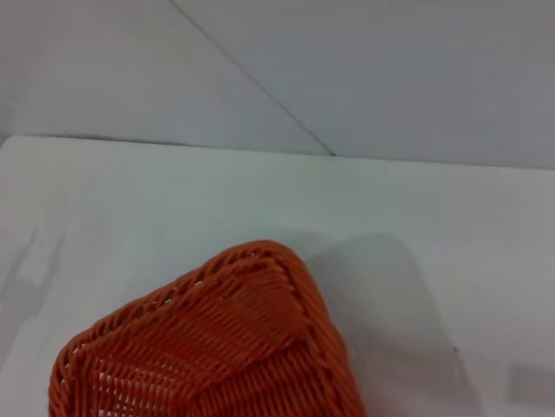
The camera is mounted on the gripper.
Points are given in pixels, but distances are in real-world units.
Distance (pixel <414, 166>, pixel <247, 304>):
15 cm
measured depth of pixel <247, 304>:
33 cm
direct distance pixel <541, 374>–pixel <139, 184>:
39 cm
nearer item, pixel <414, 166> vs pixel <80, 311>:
pixel <414, 166>
